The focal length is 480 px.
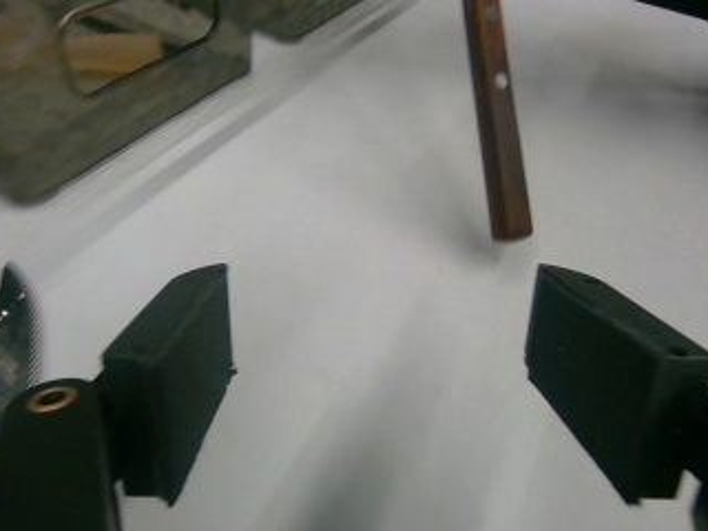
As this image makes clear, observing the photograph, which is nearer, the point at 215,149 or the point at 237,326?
the point at 237,326

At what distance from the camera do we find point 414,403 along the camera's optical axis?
0.155 m

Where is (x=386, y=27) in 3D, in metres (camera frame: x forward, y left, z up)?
(0.336, -0.022, 0.166)

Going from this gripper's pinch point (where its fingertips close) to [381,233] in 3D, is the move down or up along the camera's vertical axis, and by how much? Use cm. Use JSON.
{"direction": "up", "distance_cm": 2.1}

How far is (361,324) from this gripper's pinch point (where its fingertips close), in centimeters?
5.9

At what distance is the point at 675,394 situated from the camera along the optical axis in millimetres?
69

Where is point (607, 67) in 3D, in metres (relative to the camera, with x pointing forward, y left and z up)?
(0.342, -0.178, 0.139)

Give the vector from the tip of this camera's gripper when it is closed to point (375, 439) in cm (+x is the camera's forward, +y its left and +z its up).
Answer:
(3.2, -0.1, -4.5)

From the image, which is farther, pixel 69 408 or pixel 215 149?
pixel 215 149

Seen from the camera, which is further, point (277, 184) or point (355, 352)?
point (277, 184)

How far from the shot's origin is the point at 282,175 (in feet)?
0.712

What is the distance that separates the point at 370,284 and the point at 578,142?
166mm

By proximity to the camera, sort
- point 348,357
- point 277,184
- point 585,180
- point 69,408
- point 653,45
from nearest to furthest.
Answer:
point 69,408, point 348,357, point 277,184, point 585,180, point 653,45

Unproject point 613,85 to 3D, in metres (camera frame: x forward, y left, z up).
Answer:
(0.326, -0.174, 0.121)

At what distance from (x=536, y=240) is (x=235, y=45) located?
17.9 cm

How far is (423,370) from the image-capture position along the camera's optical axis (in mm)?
163

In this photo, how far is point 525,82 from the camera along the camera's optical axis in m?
0.310

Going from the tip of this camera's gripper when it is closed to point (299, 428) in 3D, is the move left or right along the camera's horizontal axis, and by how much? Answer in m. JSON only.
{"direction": "left", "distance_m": 0.022}

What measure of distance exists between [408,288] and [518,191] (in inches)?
2.19

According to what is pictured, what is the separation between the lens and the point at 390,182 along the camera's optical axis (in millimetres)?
225

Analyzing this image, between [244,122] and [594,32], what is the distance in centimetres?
30.5

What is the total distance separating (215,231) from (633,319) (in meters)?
0.152

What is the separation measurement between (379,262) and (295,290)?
3.7 centimetres

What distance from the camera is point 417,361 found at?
16.5 cm

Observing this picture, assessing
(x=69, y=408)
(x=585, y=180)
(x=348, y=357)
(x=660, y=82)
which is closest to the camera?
(x=69, y=408)

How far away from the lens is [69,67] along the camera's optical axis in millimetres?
169

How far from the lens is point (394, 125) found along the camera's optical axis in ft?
0.842
